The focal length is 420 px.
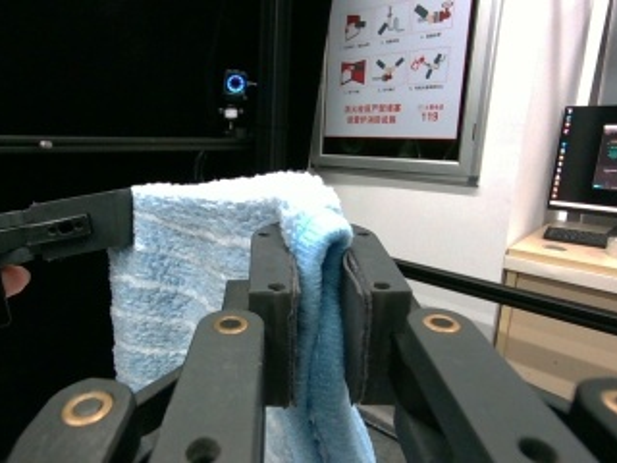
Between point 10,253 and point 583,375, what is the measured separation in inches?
56.89

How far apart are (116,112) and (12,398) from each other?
87.8 centimetres

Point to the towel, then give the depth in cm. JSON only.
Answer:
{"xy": [193, 280], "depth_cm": 17.0}

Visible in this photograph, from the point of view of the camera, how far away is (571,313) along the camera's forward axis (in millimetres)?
920

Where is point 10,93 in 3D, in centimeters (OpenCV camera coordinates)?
(-66.8, -31.0, 87.8)

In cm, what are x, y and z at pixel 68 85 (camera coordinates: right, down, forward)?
(-58.7, -35.7, 97.2)

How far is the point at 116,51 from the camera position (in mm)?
1046

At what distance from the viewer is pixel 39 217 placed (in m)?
0.16

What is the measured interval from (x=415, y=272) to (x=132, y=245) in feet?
3.36

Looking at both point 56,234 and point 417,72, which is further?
point 417,72

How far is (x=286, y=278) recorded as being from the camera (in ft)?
0.23

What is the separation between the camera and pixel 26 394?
116.3cm

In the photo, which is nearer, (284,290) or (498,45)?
(284,290)

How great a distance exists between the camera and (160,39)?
3.734 feet

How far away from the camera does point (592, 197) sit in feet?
4.81

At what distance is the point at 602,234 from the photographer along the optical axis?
4.446 ft

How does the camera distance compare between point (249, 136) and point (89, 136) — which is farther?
point (249, 136)

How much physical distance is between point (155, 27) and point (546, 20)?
105.8cm
